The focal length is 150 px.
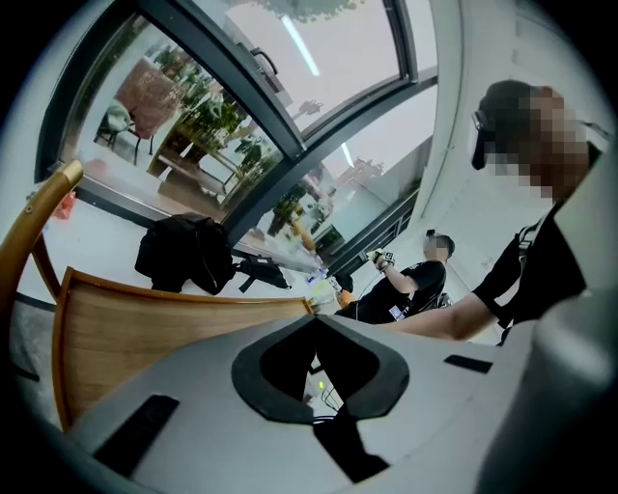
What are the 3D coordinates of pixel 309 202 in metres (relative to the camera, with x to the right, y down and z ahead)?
(-0.012, -0.310, 1.038)

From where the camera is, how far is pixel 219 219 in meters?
0.704

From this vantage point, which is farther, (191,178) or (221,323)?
(191,178)

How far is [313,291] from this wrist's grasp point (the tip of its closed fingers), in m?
1.358

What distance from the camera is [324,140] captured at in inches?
21.38

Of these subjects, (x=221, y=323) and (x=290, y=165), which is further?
(x=290, y=165)

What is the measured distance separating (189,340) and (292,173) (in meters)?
0.639

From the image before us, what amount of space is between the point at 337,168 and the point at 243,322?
985 millimetres

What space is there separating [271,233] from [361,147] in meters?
0.871

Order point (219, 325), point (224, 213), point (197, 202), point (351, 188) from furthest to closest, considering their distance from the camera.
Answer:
point (351, 188)
point (224, 213)
point (197, 202)
point (219, 325)

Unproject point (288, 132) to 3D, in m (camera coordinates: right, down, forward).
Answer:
(-0.088, -0.434, 0.480)

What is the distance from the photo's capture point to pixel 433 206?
211.8cm

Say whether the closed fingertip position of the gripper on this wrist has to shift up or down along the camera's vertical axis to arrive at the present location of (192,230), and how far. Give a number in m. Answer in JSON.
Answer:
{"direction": "up", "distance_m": 0.107}

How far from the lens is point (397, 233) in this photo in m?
2.560

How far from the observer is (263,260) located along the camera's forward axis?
922mm

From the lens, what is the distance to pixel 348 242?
2072 mm

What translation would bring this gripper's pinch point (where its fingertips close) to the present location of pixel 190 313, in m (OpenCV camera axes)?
(-0.226, 0.071, 0.097)

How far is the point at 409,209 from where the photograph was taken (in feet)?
6.398

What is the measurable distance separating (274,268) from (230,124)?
81.4 cm

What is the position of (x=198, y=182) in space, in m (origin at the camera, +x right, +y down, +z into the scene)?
(-0.489, -0.269, 0.515)

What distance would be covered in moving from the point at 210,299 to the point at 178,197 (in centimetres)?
56.1

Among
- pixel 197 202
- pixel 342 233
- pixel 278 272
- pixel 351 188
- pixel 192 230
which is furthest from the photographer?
pixel 342 233

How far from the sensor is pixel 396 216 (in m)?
1.946

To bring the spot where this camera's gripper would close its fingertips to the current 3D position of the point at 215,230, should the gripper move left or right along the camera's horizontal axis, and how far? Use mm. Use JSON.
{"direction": "left", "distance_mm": 419}

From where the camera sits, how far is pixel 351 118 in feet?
1.691

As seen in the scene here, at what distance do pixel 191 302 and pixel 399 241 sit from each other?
3.184 meters

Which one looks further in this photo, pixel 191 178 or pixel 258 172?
pixel 258 172
